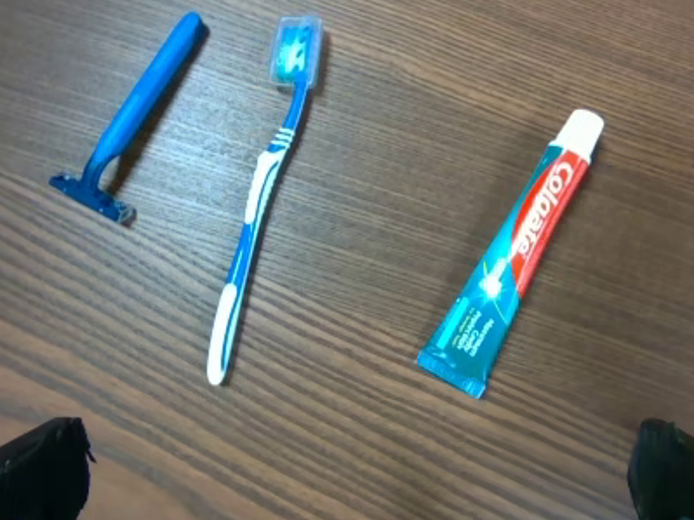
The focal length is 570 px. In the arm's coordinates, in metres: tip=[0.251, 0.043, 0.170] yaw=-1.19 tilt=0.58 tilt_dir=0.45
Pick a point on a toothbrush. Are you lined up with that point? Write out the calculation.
Toothbrush: pixel (294, 61)
Going straight down, the gripper lands at: (376, 361)
Gap right in the image ≈ -0.040 m
Gap up in the image ≈ 0.147 m
Image right, in the arm's axes = (cos(yaw), sin(yaw)) = (cos(-1.19), sin(-1.19)) = (0.372, -0.928)
Image up, in the arm's axes = (-sin(yaw), cos(yaw)) = (0.928, 0.372)
Move = gap right * image right + gap up * image up = -0.040 * (0.372, -0.928) + 0.147 * (0.928, 0.372) = (0.122, 0.092) m
Target = tip + move = (0.251, 0.043) + (0.122, 0.092) = (0.373, 0.135) m
Distance to move = sqrt(0.122^2 + 0.092^2) = 0.153 m
Lined up (within 0.02 m)? 0.153 >= 0.02, so no
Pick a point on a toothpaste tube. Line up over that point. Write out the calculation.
Toothpaste tube: pixel (460, 350)
Going straight down, the gripper lands at: (376, 361)
Gap right in the image ≈ 0.039 m
Gap up in the image ≈ 0.007 m
Image right, in the arm's axes = (cos(yaw), sin(yaw)) = (cos(-1.19), sin(-1.19)) = (0.372, -0.928)
Image up, in the arm's axes = (-sin(yaw), cos(yaw)) = (0.928, 0.372)
Move = gap right * image right + gap up * image up = 0.039 * (0.372, -0.928) + 0.007 * (0.928, 0.372) = (0.021, -0.034) m
Target = tip + move = (0.251, 0.043) + (0.021, -0.034) = (0.272, 0.009) m
Distance to move = sqrt(0.021^2 + (-0.034)^2) = 0.040 m
Lined up before moving (within 0.02 m)? 0.040 >= 0.02, so no
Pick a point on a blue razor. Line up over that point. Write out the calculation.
Blue razor: pixel (80, 190)
Going straight down, the gripper lands at: (376, 361)
Gap right in the image ≈ -0.146 m
Gap up in the image ≈ 0.082 m
Image right, in the arm's axes = (cos(yaw), sin(yaw)) = (cos(-1.19), sin(-1.19)) = (0.372, -0.928)
Image up, in the arm's axes = (-sin(yaw), cos(yaw)) = (0.928, 0.372)
Move = gap right * image right + gap up * image up = -0.146 * (0.372, -0.928) + 0.082 * (0.928, 0.372) = (0.022, 0.166) m
Target = tip + move = (0.251, 0.043) + (0.022, 0.166) = (0.273, 0.209) m
Distance to move = sqrt(0.022^2 + 0.166^2) = 0.167 m
Lined up before moving (within 0.02 m)? 0.167 >= 0.02, so no
